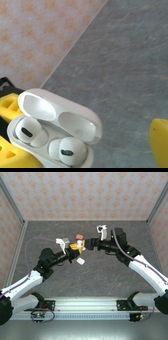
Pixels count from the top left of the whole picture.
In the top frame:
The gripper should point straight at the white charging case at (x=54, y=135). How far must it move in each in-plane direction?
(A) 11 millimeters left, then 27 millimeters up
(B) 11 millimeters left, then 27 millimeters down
B
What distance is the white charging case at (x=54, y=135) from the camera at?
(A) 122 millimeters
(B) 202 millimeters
A
